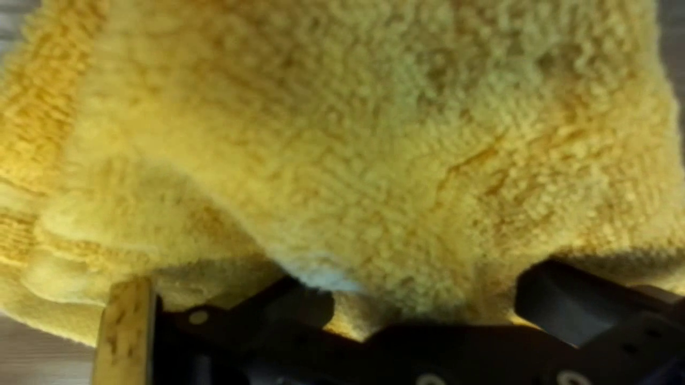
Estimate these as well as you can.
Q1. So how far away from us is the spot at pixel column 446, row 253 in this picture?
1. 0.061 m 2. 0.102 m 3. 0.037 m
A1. 2

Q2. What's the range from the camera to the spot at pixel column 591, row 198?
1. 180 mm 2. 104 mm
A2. 2

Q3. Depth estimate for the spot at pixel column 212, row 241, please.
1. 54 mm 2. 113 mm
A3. 2

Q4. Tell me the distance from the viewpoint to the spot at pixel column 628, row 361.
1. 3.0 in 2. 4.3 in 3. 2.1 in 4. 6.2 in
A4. 1

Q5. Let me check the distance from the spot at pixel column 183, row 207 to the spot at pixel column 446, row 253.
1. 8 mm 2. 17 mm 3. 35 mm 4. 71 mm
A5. 4

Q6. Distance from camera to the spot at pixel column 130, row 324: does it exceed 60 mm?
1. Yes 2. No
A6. 1

